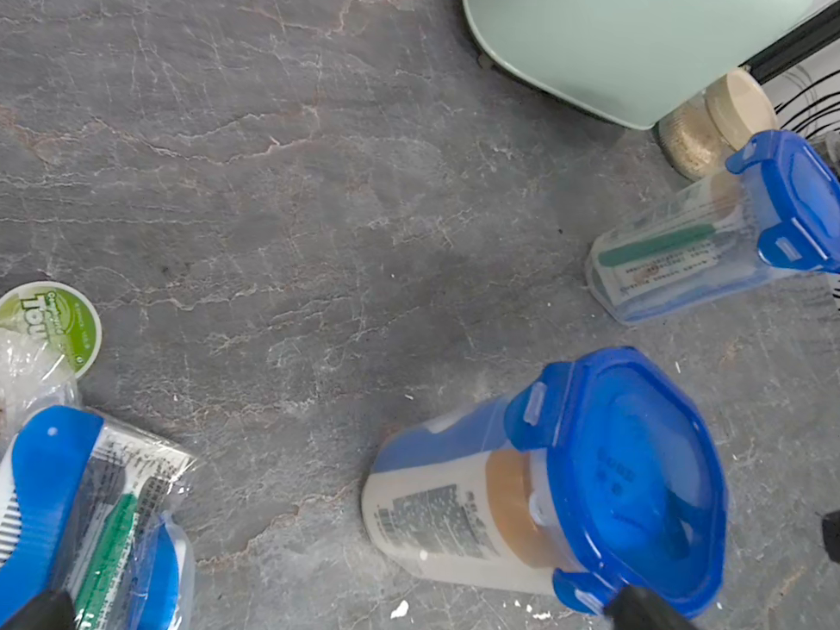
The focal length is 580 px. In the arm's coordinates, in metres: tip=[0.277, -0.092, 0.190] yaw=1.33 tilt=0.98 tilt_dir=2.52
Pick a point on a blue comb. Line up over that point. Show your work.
Blue comb: at (55, 443)
Spot straight below the gripper: (135, 575)
Offset right in the image ≈ -0.037 m
Offset up in the image ≈ 0.045 m
Image right, in the arm's axes = (cos(yaw), sin(yaw)) = (cos(1.33), sin(1.33)) = (0.238, 0.971)
Image up, in the arm's axes = (-sin(yaw), cos(yaw)) = (-0.971, 0.238)
Move = offset right × image right + offset up × image up = -0.037 × (0.238, 0.971) + 0.045 × (-0.971, 0.238) = (-0.053, -0.025) m
New position = tip + move = (0.277, -0.092) + (-0.053, -0.025) = (0.224, -0.117) m
Length of the move = √((-0.053)² + (-0.025)²) = 0.059 m
Already lined up (within 0.02 m)? 0.059 ≥ 0.02, so no
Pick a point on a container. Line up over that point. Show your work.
Container: at (555, 489)
Spot straight below the gripper: (135, 575)
Offset right in the image ≈ 0.104 m
Offset up in the image ≈ 0.026 m
Image right, in the arm's axes = (cos(yaw), sin(yaw)) = (cos(1.33), sin(1.33)) = (0.238, 0.971)
Image up, in the arm's axes = (-sin(yaw), cos(yaw)) = (-0.971, 0.238)
Move = offset right × image right + offset up × image up = 0.104 × (0.238, 0.971) + 0.026 × (-0.971, 0.238) = (0.000, 0.107) m
New position = tip + move = (0.277, -0.092) + (0.000, 0.107) = (0.277, 0.015) m
Length of the move = √(0.000² + 0.107²) = 0.107 m
Already lined up (within 0.02 m)? 0.107 ≥ 0.02, so no
